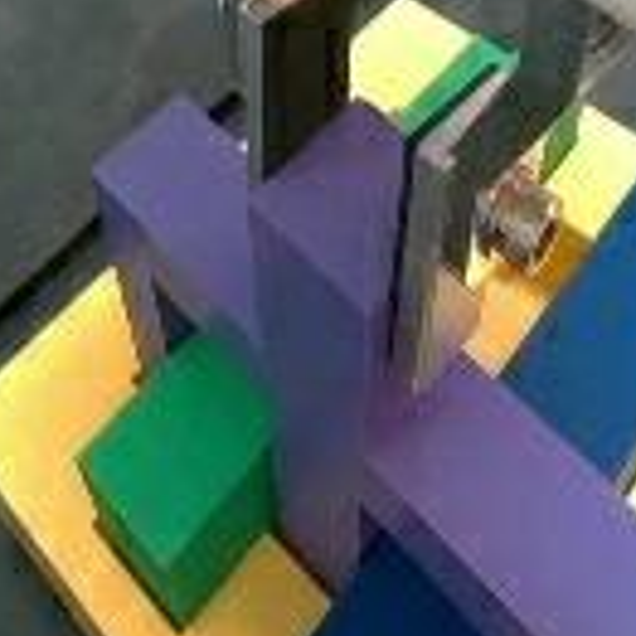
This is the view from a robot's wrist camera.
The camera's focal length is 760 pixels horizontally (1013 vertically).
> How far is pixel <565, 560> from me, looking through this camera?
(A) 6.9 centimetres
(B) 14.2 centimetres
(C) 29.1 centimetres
(B)
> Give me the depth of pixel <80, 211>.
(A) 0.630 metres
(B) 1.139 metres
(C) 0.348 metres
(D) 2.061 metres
(C)
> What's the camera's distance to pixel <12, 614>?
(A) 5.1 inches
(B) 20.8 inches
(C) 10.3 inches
(C)
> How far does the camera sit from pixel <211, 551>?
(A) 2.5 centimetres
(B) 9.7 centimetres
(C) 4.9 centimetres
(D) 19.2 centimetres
(D)
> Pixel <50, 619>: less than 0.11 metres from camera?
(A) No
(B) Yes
(A)
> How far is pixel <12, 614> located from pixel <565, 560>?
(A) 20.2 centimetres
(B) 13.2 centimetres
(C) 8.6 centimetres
(A)
